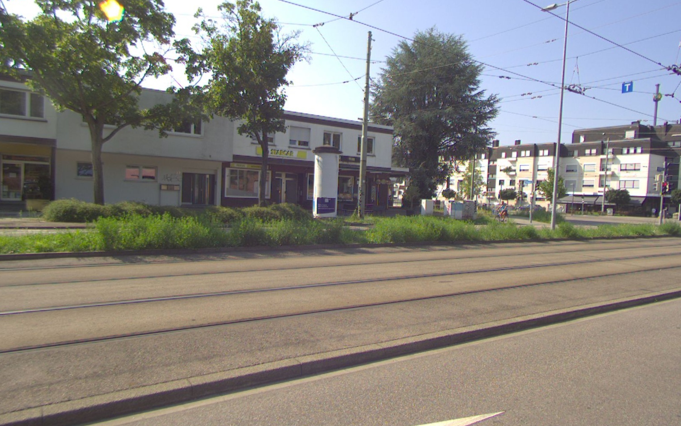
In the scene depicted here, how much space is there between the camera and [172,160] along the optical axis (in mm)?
28263

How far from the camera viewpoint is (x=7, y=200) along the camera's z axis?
22.7 metres

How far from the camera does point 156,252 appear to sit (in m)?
9.47

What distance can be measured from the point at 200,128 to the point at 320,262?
68.0 ft

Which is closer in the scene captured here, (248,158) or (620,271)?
(620,271)

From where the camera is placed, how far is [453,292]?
23.8 feet

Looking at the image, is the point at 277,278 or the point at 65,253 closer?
the point at 277,278

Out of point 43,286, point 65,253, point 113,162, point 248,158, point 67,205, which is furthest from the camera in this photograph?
point 248,158

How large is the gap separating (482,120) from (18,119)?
40174 mm

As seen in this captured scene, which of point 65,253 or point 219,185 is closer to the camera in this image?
point 65,253

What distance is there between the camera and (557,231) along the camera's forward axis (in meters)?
19.9

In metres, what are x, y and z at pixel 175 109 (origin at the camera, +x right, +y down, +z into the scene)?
(-7.03, -4.22, 18.28)

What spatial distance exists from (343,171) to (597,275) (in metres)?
27.8

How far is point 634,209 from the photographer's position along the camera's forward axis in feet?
254

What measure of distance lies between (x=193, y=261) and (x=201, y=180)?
73.8ft

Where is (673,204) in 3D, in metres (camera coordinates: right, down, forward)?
(49.57, -1.21, 69.12)

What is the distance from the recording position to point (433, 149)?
159 ft

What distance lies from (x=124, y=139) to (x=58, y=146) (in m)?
3.77

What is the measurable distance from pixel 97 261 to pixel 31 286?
2.22 metres

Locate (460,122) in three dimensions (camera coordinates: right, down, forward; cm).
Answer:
(1309, -951, 4918)

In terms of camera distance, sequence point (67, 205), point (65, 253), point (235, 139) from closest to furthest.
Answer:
point (65, 253), point (67, 205), point (235, 139)

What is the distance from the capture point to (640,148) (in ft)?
252

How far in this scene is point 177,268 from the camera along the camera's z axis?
7934mm
